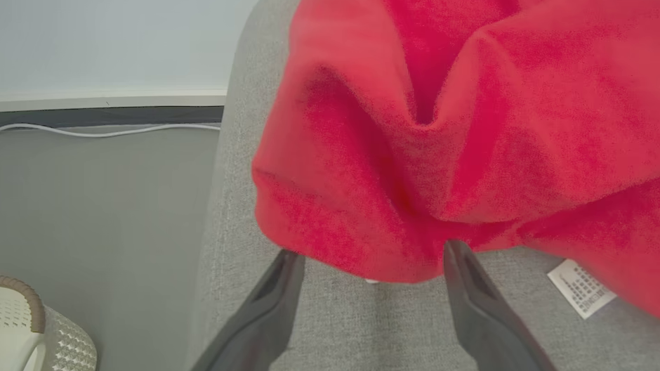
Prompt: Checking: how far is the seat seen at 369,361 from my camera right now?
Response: Close to 12.4 centimeters.

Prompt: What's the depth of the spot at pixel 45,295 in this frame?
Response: 49.8 centimeters.

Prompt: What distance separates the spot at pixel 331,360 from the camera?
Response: About 12.7 centimeters.

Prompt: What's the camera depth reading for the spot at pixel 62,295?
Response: Its depth is about 49.8 centimeters.

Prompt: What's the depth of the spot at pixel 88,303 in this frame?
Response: 49.1 centimeters from the camera.

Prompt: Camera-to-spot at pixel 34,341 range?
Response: Maybe 38.4 centimeters.

